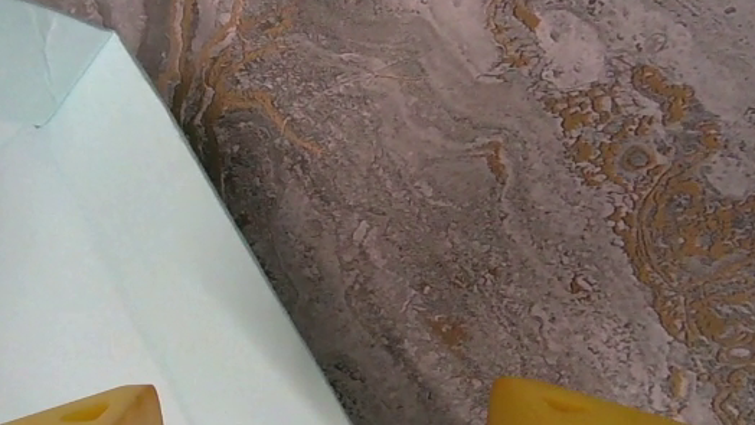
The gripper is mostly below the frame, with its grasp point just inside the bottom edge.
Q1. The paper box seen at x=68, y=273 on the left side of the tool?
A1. Yes.

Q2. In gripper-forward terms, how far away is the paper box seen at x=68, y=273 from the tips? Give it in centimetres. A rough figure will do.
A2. Estimated 5 cm.

